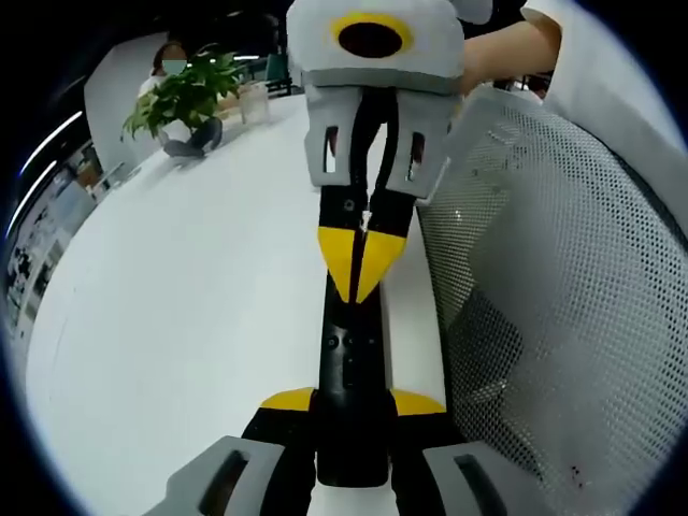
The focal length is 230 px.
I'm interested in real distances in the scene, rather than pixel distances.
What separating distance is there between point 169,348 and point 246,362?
0.084m

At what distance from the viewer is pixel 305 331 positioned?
0.156 m

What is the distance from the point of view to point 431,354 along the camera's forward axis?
5.66 inches

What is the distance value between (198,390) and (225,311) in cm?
7.1

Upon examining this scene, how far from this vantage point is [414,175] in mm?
110

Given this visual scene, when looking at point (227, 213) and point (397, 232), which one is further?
point (227, 213)

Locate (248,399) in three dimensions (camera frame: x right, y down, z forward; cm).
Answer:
(-7.1, 8.2, 12.4)

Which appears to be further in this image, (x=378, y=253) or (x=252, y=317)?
(x=252, y=317)

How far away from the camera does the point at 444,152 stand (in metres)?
0.101

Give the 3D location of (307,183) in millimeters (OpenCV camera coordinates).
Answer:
(-63, -123, 280)

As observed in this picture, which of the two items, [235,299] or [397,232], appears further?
[235,299]

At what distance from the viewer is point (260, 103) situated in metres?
0.474

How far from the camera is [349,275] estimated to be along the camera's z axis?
13.7 centimetres

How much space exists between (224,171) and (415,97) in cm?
37.9

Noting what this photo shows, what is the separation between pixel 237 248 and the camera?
0.208 metres

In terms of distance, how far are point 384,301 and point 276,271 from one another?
95mm

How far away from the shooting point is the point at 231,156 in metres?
0.381

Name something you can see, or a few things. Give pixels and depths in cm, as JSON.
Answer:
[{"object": "remote", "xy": [350, 366], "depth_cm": 12.3}]
